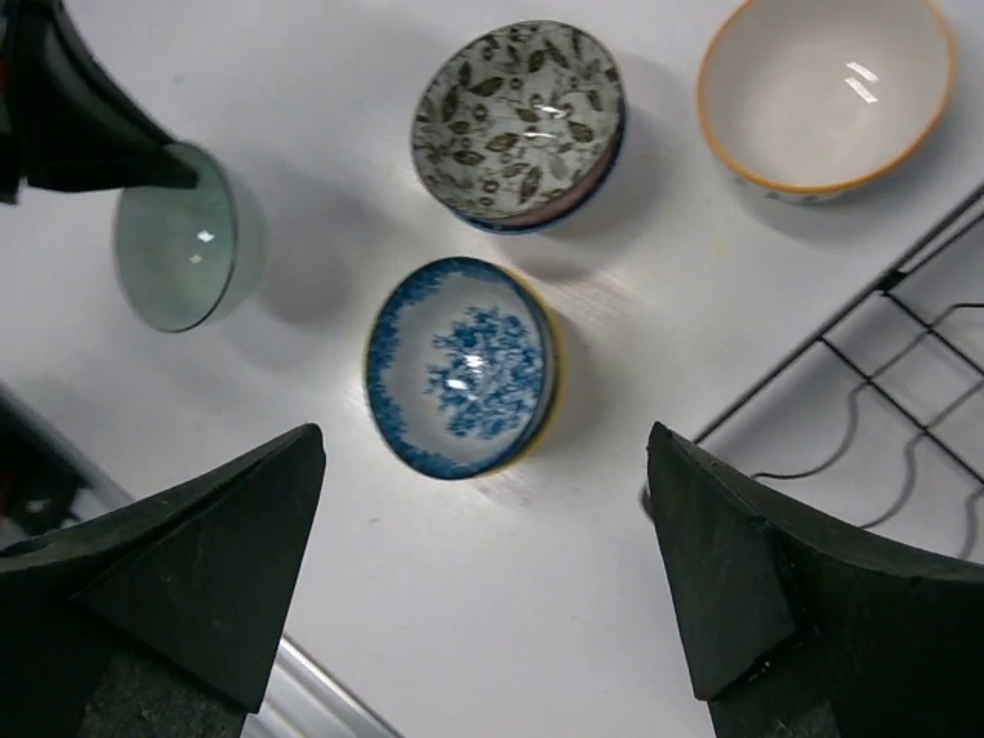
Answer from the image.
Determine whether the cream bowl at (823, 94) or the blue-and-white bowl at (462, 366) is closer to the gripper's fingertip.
the blue-and-white bowl
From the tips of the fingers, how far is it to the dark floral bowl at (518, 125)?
10.7 inches
